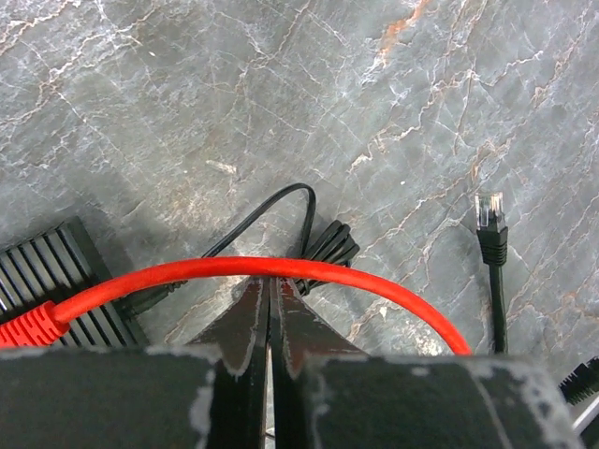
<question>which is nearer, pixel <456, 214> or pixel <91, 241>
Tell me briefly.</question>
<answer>Pixel <91, 241>.</answer>
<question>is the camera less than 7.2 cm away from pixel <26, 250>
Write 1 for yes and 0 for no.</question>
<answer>0</answer>
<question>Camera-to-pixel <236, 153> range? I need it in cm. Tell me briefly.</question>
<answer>Approximately 17.4 cm.</answer>
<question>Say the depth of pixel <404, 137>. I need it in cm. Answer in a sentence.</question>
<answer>That's 21.1 cm.</answer>
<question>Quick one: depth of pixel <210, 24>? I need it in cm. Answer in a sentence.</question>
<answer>The camera is 16.6 cm from pixel <210, 24>.</answer>
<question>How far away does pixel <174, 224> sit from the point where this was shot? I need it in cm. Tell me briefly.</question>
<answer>Roughly 16.6 cm.</answer>
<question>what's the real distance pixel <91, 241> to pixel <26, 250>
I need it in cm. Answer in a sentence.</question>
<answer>The distance is about 2.2 cm.</answer>
